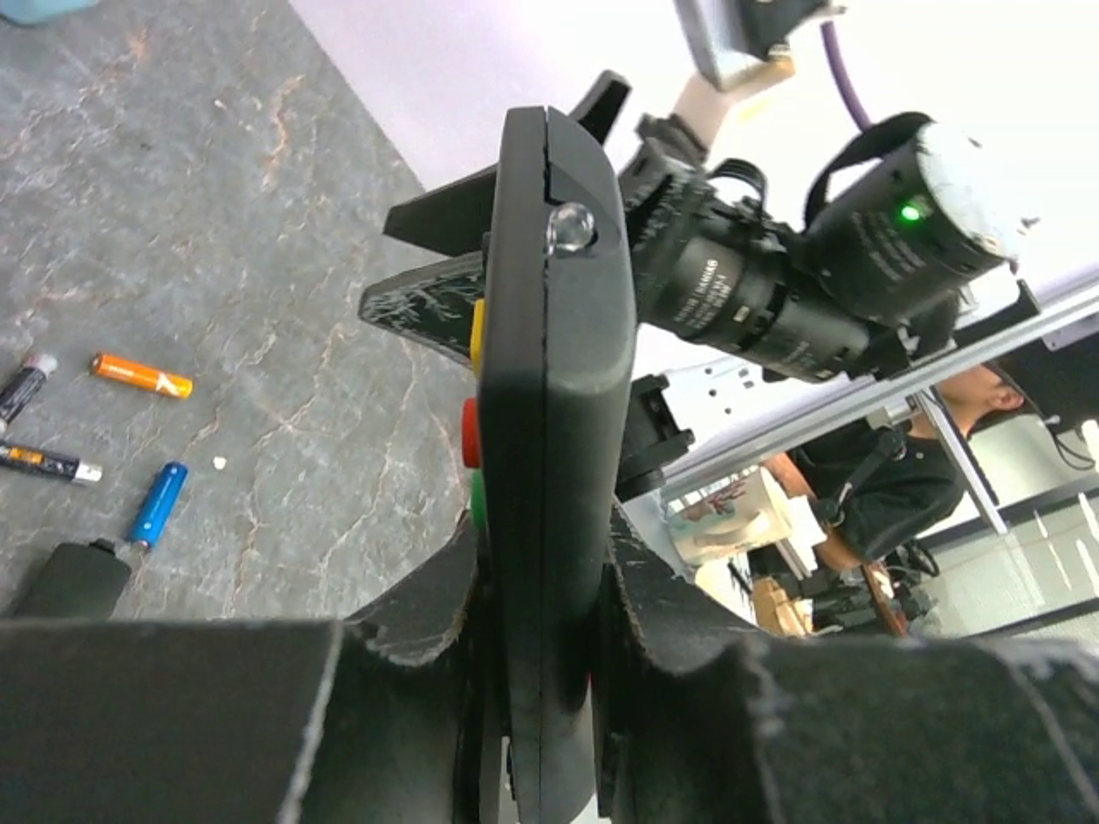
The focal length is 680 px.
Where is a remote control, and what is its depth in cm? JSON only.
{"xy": [546, 430], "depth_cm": 5.8}
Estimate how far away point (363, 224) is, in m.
0.572
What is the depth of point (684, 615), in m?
0.076
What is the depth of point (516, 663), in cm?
8.6
